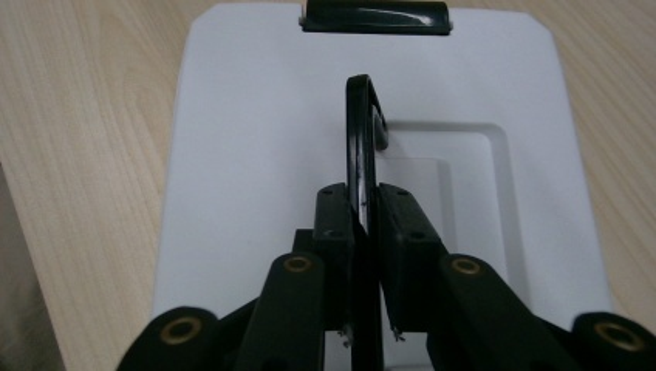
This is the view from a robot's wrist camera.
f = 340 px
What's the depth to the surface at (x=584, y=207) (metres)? 0.139 metres
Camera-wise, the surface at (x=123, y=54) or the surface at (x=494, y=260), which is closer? The surface at (x=494, y=260)
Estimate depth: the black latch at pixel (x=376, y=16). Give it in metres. 0.151 metres
